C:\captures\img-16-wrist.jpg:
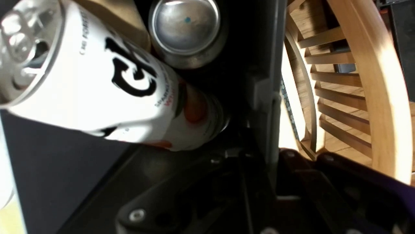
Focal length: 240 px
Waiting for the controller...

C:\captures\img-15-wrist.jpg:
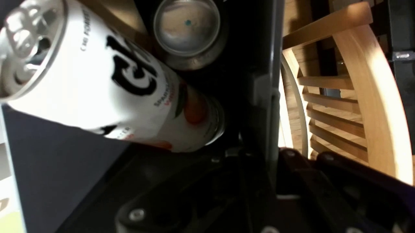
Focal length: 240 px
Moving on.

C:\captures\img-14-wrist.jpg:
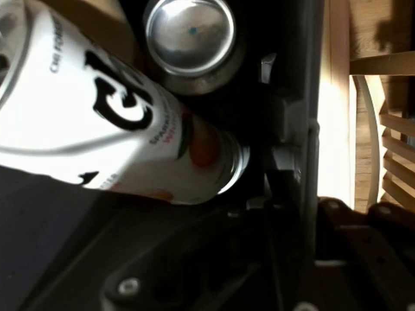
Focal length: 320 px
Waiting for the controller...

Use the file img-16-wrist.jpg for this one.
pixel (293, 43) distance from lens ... 66.3 cm
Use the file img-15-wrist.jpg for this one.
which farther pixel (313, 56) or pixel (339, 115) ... pixel (313, 56)
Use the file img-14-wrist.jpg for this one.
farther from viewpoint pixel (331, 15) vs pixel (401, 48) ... pixel (401, 48)
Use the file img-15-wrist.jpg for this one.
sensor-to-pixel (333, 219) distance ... 7.4 cm
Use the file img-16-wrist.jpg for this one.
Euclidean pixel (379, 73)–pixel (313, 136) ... 40.3 cm
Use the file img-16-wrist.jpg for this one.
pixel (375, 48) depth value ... 33.4 cm
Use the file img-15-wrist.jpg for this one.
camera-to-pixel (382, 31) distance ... 46.8 cm
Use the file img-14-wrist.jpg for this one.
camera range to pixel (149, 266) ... 9.2 cm
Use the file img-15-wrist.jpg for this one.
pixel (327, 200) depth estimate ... 8.4 cm
